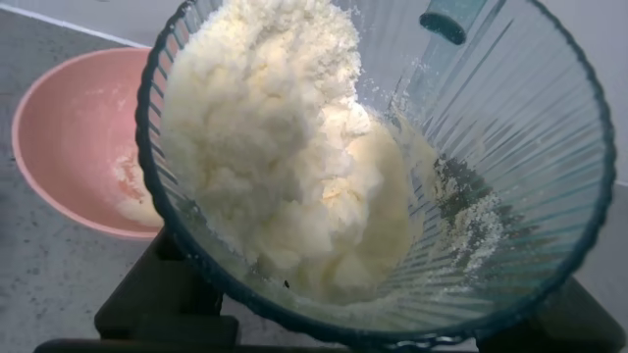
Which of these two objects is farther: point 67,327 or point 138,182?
point 138,182

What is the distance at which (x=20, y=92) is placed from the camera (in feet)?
0.843

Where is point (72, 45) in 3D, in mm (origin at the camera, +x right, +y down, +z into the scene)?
(-225, -126, 296)

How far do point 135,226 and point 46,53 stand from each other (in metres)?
0.190

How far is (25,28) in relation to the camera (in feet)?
0.930

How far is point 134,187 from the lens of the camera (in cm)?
25.4

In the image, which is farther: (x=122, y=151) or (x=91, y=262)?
(x=122, y=151)

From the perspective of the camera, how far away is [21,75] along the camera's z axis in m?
0.264

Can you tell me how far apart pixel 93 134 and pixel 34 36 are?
129mm

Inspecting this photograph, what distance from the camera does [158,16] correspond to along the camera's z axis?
29.2cm

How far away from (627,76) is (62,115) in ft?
1.885

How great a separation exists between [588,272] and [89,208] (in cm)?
64.5

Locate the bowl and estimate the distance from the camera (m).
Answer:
[69, 157], 0.228 m

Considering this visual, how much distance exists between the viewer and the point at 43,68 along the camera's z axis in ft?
0.901

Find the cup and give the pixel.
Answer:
(471,196)

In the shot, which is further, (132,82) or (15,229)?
(132,82)

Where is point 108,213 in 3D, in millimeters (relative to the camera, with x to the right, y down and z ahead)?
(-148, 24, 231)

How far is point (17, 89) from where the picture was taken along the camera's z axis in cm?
25.7

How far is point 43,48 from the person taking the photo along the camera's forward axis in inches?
11.12
